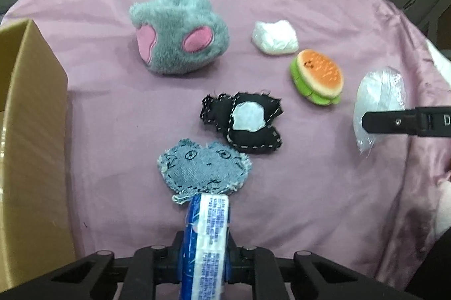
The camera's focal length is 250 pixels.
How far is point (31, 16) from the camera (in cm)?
21.9
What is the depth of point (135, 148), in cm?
19.0
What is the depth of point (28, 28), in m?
0.104
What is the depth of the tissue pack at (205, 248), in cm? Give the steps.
Actual span ≈ 2.0 cm
Opposite edges: (182, 248), (227, 248)
Span in the image = 227 - 182 = 45 px
Distance from the camera = focal length × actual span / span in the image = 250 × 2.0 / 45 = 11.1 cm
